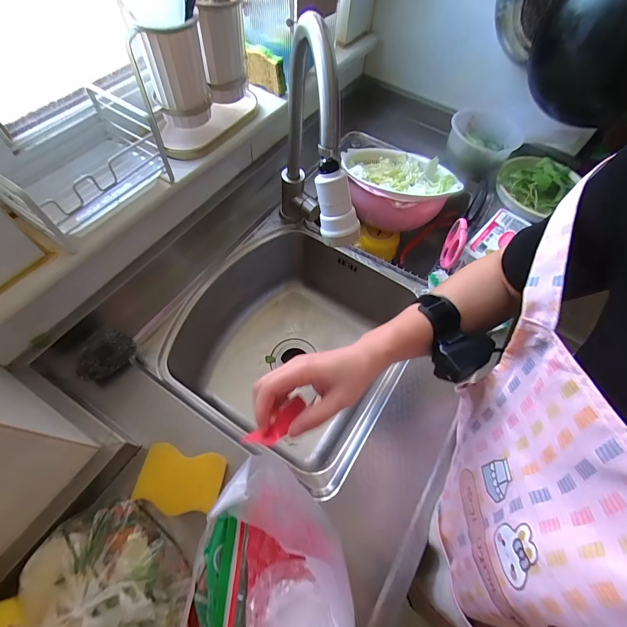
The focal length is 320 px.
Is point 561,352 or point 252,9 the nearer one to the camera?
point 561,352

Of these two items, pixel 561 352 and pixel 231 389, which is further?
pixel 231 389

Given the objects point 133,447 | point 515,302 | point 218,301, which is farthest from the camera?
point 218,301

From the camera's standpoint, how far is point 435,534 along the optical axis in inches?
15.95

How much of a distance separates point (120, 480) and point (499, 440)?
0.468 meters

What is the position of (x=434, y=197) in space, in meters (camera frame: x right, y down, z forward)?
(0.235, -0.223, 0.631)

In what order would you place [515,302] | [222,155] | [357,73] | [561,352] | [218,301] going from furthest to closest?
[357,73], [218,301], [222,155], [515,302], [561,352]

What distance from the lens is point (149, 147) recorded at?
47.0 cm

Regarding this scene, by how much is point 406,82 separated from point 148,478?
98.4 cm

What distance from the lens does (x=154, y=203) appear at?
1.588 ft

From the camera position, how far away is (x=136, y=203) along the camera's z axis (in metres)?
0.454

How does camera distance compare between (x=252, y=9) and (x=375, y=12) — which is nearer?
(x=252, y=9)

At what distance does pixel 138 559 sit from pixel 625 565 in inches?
16.48

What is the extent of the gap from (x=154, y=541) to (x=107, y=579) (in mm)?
49

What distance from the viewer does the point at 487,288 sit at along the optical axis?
0.347 metres

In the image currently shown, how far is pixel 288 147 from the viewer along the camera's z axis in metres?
0.684

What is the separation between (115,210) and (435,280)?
529 mm

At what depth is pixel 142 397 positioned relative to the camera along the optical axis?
1.593ft

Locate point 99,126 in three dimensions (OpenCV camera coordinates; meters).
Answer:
(-0.310, -0.271, 0.470)

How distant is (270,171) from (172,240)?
272 mm

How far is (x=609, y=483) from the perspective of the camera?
0.650 feet

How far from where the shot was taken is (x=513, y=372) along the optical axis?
0.973 feet

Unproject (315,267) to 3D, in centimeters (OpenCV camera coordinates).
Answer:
(0.5, -10.5, 73.3)
